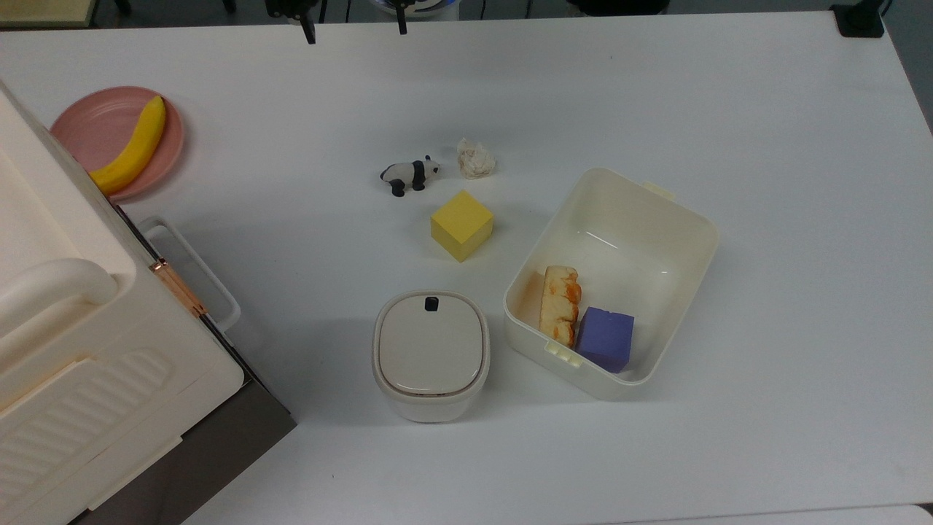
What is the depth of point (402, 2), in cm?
61.6
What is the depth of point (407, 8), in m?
0.63
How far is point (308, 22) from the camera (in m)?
0.64
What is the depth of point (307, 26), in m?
0.64
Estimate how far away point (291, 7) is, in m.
0.61
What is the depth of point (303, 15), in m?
0.62
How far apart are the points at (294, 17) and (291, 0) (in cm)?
1.6
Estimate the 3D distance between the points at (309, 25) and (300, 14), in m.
0.03
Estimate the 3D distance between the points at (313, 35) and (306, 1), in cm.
6.2
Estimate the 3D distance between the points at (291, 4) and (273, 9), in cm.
1.8
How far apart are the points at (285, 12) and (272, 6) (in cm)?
1.8
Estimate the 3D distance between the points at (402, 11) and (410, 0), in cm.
1.6
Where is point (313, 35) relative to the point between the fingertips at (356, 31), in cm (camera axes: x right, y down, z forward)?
-4.2, 0.7, -0.8
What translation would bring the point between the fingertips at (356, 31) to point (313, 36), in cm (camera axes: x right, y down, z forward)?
-4.2, 0.8, -0.9
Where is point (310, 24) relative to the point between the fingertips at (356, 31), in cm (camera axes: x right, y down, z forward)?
-4.3, -0.2, -1.3
